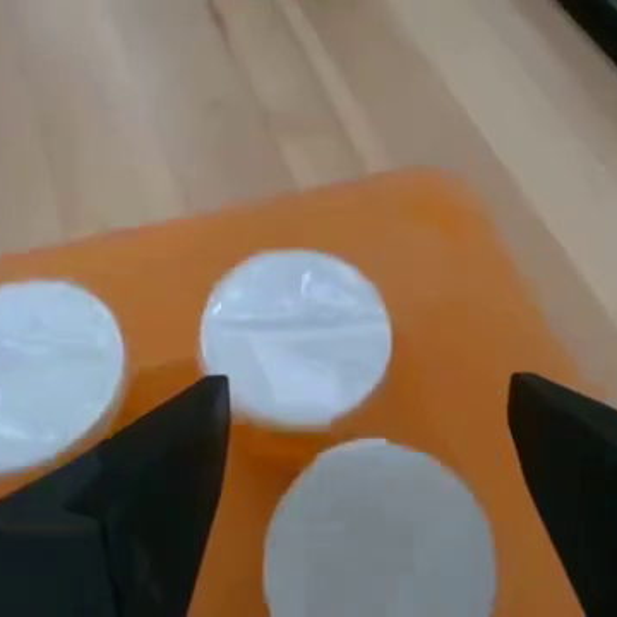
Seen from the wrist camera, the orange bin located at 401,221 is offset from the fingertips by 2 cm right.
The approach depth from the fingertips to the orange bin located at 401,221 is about 13 cm.
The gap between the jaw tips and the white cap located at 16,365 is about 8 cm.
